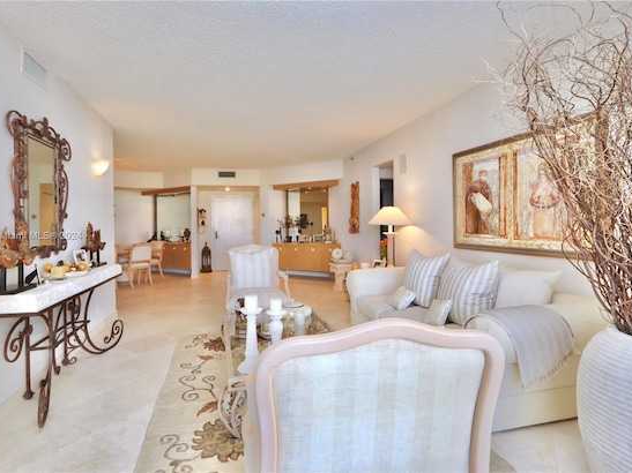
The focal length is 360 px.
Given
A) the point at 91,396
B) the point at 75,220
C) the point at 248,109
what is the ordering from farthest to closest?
the point at 248,109
the point at 75,220
the point at 91,396

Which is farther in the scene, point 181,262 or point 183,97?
point 181,262

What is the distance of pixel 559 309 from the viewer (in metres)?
2.07

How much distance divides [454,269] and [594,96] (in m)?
1.70

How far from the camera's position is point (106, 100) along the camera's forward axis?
3.67 metres

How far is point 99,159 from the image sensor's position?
4056 mm

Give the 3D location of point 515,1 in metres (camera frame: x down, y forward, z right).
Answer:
(-1.41, 2.20, 1.20)

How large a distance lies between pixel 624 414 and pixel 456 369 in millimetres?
803

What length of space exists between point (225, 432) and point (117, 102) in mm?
3435

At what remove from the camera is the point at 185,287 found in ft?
22.6

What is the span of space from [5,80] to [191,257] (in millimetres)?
6376

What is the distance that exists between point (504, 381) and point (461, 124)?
260 cm

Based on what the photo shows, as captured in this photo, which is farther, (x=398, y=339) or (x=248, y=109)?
(x=248, y=109)

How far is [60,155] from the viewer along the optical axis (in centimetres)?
307

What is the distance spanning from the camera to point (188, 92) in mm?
3520

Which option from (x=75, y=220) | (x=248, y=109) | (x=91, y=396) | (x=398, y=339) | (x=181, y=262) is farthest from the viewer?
(x=181, y=262)

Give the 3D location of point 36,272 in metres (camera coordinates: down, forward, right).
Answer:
(0.24, 2.33, -1.87)

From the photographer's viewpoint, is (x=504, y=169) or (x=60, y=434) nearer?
(x=60, y=434)

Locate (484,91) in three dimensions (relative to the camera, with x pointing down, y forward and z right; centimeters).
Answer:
(-133, 335, 155)

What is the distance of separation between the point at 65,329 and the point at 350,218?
5066 mm

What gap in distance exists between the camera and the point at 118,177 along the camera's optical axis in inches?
320

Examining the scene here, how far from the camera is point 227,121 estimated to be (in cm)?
454

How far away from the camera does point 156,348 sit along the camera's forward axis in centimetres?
342
